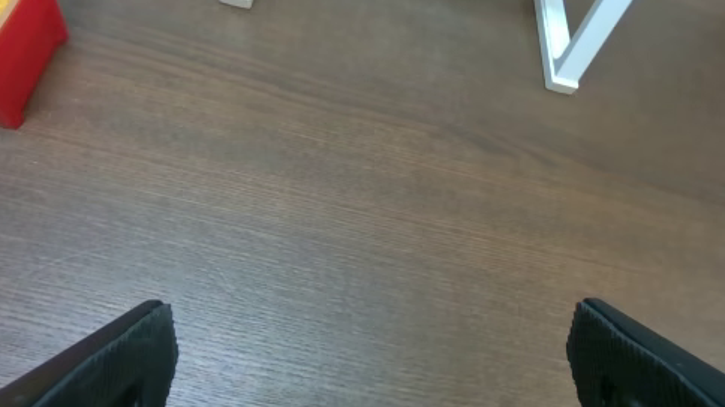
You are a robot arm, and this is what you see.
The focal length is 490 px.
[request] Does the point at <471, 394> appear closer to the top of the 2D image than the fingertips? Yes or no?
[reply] No
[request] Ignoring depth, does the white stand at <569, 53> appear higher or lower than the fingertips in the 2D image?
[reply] Higher
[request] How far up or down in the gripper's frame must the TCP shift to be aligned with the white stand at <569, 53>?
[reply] Down by 4.3 centimetres
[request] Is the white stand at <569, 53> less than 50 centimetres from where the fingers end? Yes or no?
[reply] Yes
